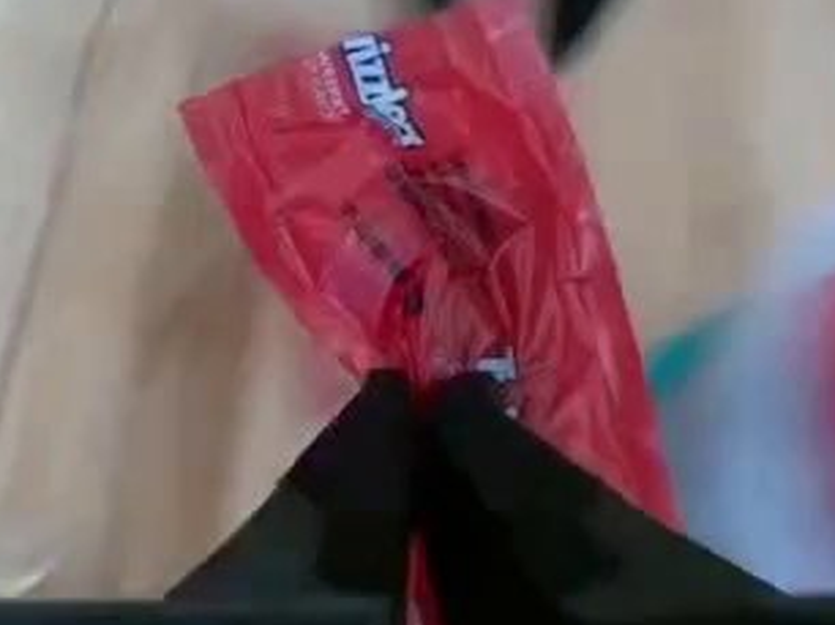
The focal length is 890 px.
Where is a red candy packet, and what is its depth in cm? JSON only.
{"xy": [405, 216], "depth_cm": 11.4}
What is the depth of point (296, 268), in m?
0.114
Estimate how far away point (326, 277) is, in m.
0.113
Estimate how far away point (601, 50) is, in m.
0.288
